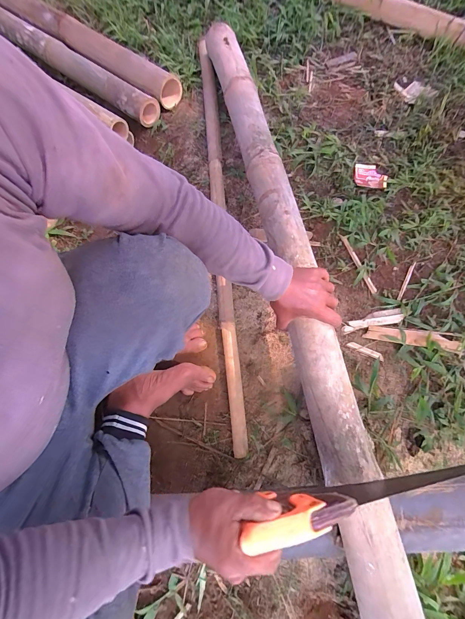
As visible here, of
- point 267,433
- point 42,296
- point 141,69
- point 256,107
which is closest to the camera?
point 42,296

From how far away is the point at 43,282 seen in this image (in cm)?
24.5

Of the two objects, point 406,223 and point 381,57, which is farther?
point 381,57

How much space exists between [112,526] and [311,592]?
1.541 feet

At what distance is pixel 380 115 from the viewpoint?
2.769ft

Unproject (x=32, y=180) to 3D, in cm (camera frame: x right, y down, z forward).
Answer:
(-15.0, -9.7, 21.2)

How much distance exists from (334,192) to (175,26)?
852 mm

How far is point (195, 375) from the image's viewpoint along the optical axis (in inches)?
23.22

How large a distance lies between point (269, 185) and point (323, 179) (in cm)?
26.5

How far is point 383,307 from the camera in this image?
69.6 cm

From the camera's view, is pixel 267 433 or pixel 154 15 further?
pixel 154 15

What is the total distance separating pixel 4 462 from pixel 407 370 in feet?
2.40

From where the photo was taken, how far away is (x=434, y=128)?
2.658ft

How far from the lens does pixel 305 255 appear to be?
0.55 m

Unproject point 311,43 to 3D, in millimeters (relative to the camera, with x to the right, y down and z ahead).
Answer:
(256, -867, 921)

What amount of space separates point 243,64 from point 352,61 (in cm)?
40.0

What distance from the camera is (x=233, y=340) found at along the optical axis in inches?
25.85

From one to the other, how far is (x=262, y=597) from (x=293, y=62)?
1377mm

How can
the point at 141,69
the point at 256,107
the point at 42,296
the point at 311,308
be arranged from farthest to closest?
the point at 141,69 > the point at 256,107 > the point at 311,308 > the point at 42,296

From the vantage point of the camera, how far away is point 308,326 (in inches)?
19.81

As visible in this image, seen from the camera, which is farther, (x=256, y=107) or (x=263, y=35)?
(x=263, y=35)

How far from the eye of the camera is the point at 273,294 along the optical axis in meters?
0.47

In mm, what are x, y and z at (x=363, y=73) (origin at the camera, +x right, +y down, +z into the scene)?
(417, -750, 898)
